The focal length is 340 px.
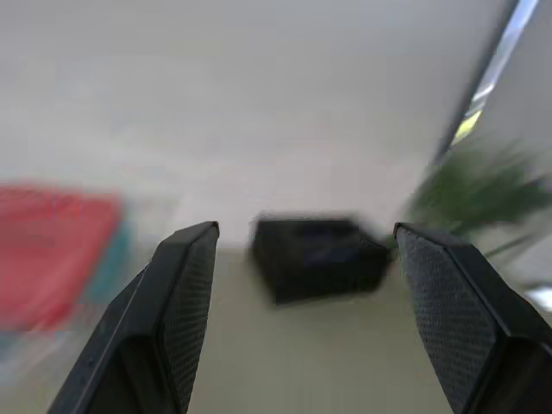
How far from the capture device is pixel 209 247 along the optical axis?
9.2 cm

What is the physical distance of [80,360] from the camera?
5.8 centimetres

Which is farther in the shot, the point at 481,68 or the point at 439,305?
the point at 481,68

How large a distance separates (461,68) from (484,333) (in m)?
0.853

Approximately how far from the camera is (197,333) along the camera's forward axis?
7.8 centimetres

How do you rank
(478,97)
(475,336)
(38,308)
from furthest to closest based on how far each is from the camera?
(478,97), (38,308), (475,336)

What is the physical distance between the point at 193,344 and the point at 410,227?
0.067 metres

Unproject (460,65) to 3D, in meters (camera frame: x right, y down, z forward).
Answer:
(0.409, -0.316, 0.748)

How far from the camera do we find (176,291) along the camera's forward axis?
0.066 m

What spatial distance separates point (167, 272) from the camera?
0.227 feet

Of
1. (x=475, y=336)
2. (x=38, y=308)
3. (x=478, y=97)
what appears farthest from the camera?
(x=478, y=97)

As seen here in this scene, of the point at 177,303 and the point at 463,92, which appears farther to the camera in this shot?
the point at 463,92

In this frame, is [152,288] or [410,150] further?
[410,150]

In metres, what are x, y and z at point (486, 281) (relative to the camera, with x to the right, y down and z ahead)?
(0.042, 0.015, 0.067)

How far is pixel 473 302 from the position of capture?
0.065 m

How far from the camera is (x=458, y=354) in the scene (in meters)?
0.069

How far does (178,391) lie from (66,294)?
368mm

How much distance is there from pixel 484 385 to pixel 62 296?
1.316 ft

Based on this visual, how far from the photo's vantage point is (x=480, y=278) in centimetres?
6.8

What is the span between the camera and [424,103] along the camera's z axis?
764 mm

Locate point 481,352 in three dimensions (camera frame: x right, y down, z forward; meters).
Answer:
(0.038, 0.027, 0.063)
